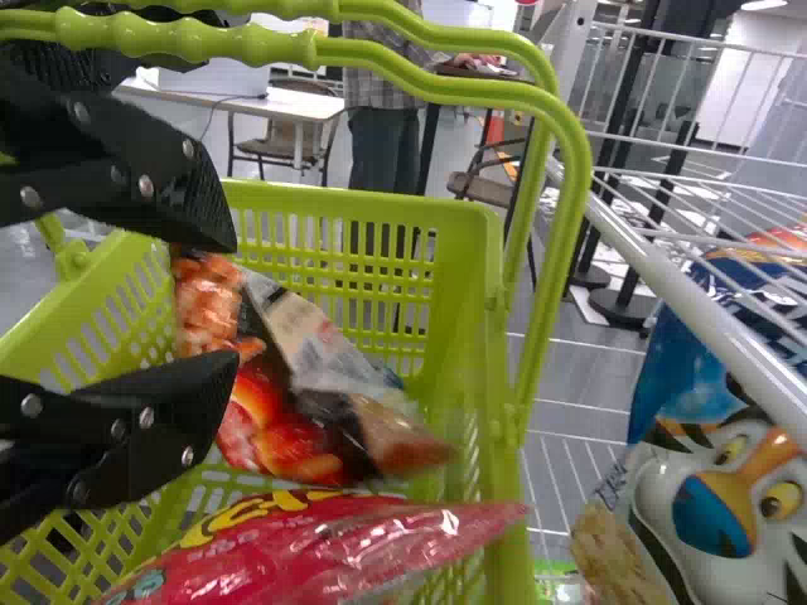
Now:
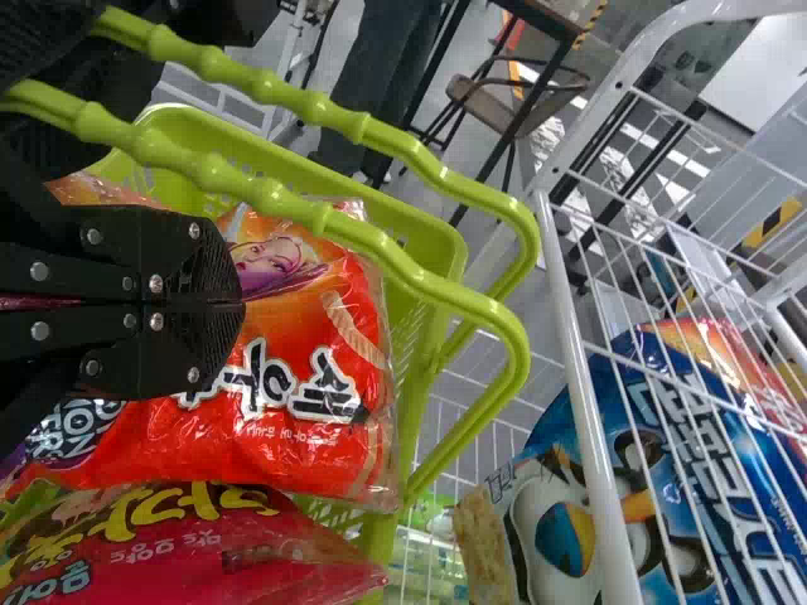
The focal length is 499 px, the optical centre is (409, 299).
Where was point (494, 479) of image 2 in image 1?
[603, 486]
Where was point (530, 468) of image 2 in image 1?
[639, 452]
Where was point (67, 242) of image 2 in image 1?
on the gripper
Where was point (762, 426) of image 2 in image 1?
out of view
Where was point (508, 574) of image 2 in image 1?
[658, 586]
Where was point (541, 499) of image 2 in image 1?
[666, 481]
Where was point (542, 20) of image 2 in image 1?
hidden
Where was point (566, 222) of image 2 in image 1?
[603, 275]
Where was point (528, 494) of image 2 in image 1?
[648, 482]
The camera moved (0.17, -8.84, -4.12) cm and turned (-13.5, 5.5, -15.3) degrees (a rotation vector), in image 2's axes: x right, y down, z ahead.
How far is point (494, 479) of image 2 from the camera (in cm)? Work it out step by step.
Match in image 1: (603, 486)
Lens distortion: small
With the camera's turn undone = (603, 486) rotated by (13.5, -5.5, 15.3) degrees = (504, 392)
Disparity in y = 392 − 479 = -87 px
Pixels from centre = 392 − 299 = 93 px
Depth = (focal length × move down − pixels from centre × move ahead) / disparity = (499 × (-8.84) − 93 × (-4.12)) / (-87) = (-4411.16 − (-383.16)) / (-87) = -4028 / (-87) = 46.3 cm
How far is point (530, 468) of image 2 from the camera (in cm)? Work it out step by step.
Match in image 1: (639, 452)
Lens distortion: small
With the camera's turn undone = (639, 452) rotated by (13.5, -5.5, 15.3) degrees = (544, 372)
Disparity in y = 372 − 468 = -96 px
Pixels from centre = 372 − 299 = 73 px
Depth = (focal length × move down − pixels from centre × move ahead) / disparity = (499 × (-8.84) − 73 × (-4.12)) / (-96) = (-4411.16 − (-300.76)) / (-96) = -4110.4 / (-96) = 42.8 cm
